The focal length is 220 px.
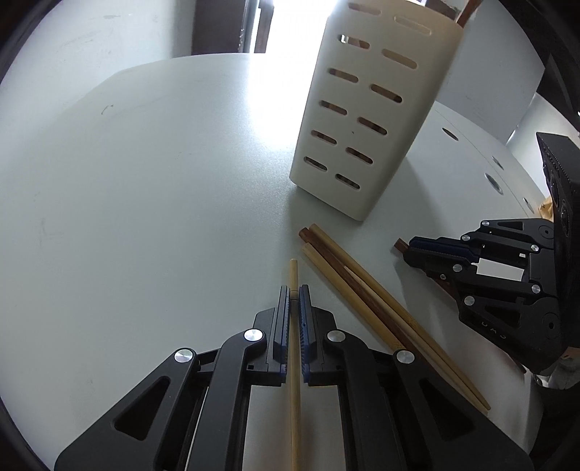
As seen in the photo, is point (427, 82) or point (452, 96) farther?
point (452, 96)

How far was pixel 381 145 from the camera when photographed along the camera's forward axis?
13.4cm

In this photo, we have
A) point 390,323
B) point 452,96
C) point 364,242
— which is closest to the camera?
point 390,323

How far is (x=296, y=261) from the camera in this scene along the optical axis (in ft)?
0.528

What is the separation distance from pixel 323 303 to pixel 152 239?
140 millimetres

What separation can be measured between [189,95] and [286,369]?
0.428m

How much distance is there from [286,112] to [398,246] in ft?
0.847

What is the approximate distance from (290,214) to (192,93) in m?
0.333

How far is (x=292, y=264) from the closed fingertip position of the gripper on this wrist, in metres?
0.033

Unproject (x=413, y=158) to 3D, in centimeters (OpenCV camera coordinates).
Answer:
(20.0, -13.3, 31.3)

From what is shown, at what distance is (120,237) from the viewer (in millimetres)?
145

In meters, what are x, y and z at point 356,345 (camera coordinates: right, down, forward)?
(0.025, 0.041, 0.077)

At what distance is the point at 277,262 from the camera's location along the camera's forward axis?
163 millimetres

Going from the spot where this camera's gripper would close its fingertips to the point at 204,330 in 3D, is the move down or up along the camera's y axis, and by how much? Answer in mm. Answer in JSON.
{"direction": "down", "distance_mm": 24}

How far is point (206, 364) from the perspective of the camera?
0.243ft

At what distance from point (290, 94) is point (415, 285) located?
0.388 meters

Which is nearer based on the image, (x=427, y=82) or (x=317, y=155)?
(x=427, y=82)

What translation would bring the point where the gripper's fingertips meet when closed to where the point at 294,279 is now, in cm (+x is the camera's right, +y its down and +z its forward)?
(0.2, -0.7, 1.9)

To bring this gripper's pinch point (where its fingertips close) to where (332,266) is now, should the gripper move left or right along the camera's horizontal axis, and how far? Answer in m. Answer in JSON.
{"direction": "right", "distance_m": 0.030}

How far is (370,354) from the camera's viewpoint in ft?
0.233

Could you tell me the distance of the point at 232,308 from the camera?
13.7cm

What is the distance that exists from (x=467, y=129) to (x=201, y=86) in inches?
41.74

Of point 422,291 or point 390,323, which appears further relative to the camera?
point 422,291

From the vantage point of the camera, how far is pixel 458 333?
0.490 ft

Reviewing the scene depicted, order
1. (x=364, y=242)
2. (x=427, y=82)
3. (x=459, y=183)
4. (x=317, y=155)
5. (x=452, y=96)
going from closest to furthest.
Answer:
(x=427, y=82), (x=317, y=155), (x=364, y=242), (x=459, y=183), (x=452, y=96)

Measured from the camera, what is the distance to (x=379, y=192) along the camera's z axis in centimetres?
16.5

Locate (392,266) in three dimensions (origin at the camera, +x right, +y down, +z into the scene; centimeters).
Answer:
(8.7, 2.4, 17.9)
